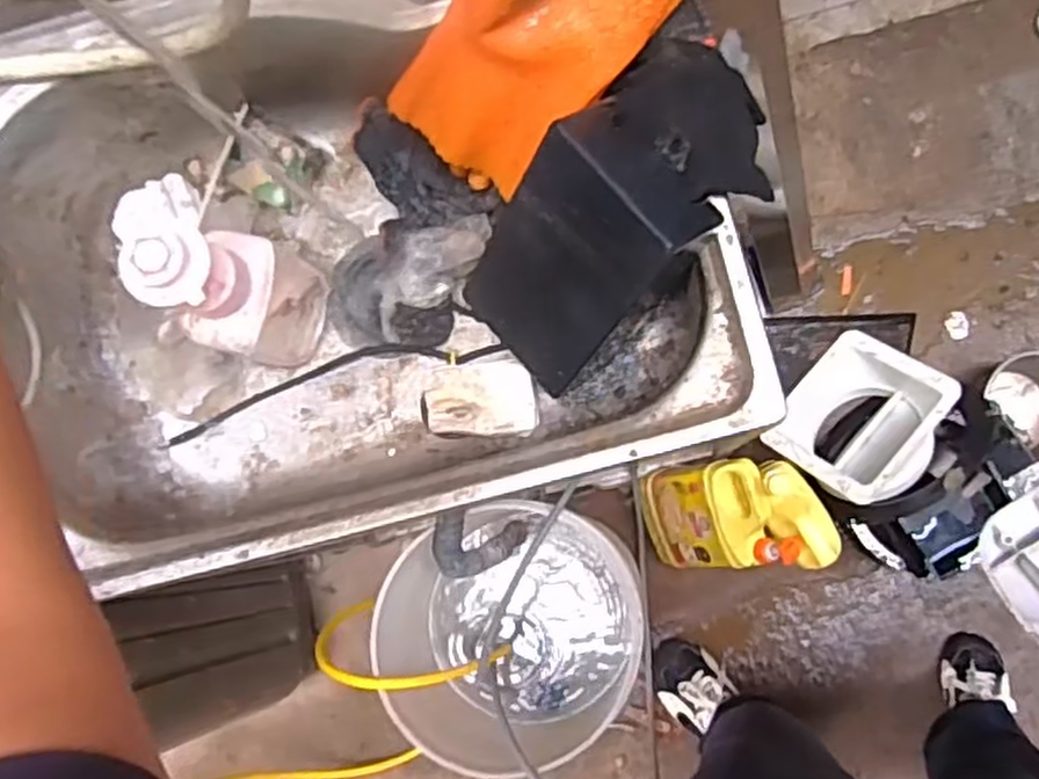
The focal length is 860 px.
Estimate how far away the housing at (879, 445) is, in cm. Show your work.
Opposite edges: (790, 392), (931, 463)
Real size ≈ 20.7 cm
Size in pixels = √((931 - 790)² + (463 - 392)²) = 158 px
Distance from the camera = focal length · real size / size in pixels = 860 · 20.7 / 158 = 112.7 cm
